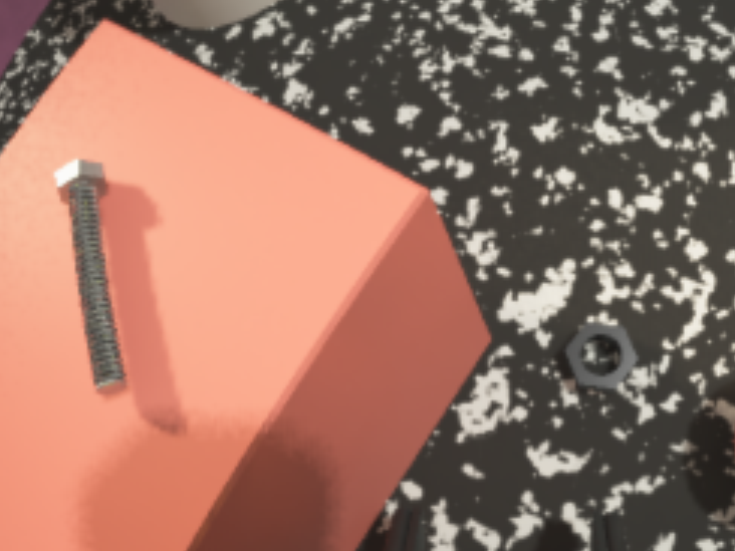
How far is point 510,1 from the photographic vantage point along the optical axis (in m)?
0.204

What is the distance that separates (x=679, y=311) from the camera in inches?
6.25

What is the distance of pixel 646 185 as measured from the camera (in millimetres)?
172

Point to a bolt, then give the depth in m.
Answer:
(97, 314), 0.087 m

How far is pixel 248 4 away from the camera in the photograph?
0.742 ft

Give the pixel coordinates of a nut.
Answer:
(606,338)

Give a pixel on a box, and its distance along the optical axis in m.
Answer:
[224, 362], 0.086 m

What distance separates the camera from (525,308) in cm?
17.0
